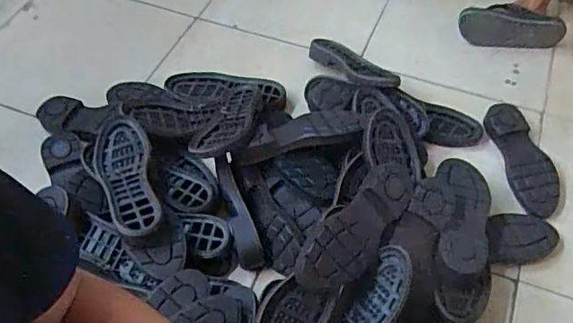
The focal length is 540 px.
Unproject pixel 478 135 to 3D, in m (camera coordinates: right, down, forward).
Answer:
(0.380, -0.052, 1.055)

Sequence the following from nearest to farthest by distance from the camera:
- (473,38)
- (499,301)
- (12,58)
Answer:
(499,301)
(473,38)
(12,58)

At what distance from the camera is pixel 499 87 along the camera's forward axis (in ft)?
3.831

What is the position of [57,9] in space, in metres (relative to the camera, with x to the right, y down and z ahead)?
(-0.578, -0.383, 1.376)

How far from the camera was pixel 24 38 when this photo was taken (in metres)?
1.341

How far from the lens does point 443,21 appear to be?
3.981 ft

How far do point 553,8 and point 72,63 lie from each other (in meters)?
1.166

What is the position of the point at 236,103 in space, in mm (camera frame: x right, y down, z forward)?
(-98, -113, 1056)

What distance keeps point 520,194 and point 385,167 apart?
29.7 centimetres

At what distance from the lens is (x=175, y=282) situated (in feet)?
2.560

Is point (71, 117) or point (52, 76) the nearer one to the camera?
point (71, 117)

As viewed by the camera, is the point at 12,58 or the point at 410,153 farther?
the point at 12,58

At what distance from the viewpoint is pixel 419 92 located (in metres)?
1.101

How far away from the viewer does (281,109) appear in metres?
1.092

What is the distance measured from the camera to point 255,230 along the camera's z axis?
0.883m

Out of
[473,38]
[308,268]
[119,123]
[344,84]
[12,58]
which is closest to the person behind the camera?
[308,268]

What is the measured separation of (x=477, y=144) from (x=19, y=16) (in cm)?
112.3

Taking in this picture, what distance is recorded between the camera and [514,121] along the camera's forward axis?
1.054m

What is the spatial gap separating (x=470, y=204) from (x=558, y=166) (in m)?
0.265

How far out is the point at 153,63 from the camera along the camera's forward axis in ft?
3.937

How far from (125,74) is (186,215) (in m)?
0.449

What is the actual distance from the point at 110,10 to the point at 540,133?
1028mm

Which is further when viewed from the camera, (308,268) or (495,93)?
(495,93)
